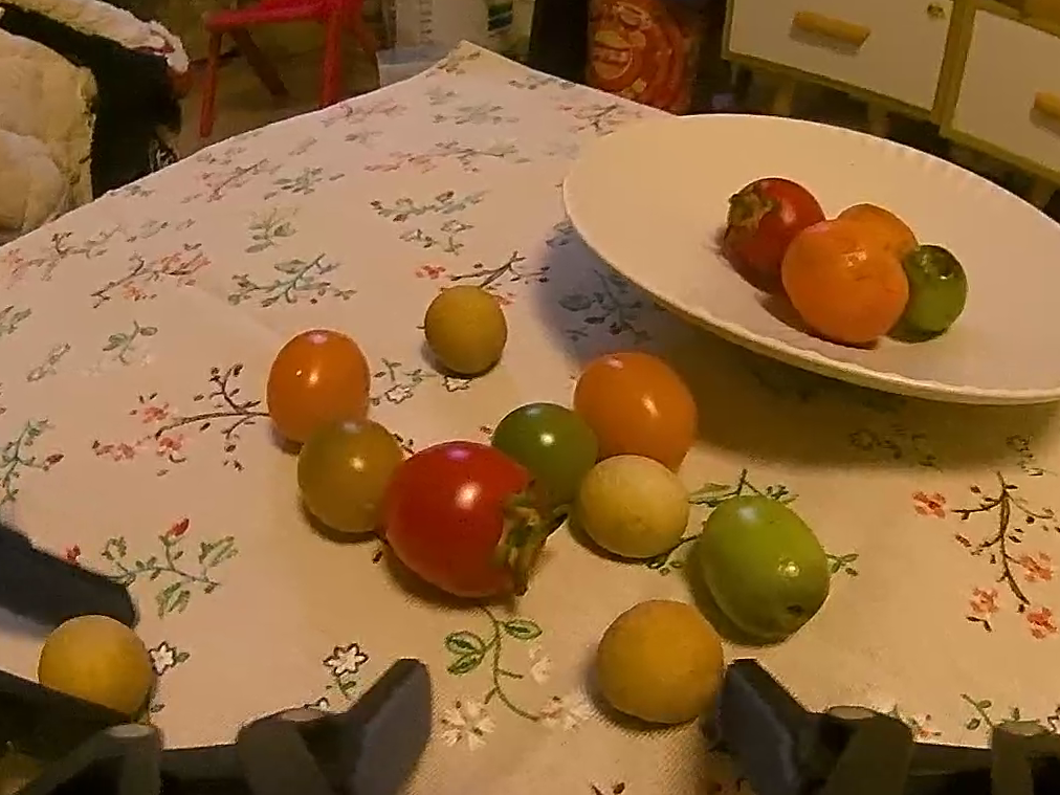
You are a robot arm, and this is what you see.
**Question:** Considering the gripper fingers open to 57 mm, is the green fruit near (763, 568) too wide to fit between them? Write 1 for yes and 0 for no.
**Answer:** 0

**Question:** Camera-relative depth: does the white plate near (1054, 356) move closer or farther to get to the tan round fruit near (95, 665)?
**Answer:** Closer

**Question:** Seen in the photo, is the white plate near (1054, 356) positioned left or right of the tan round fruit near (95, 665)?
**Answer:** Right

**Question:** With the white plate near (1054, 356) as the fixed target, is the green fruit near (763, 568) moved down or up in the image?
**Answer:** Up

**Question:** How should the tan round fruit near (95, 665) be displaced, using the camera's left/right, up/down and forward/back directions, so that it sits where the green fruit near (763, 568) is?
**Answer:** 142 mm right, 21 mm up and 23 mm forward

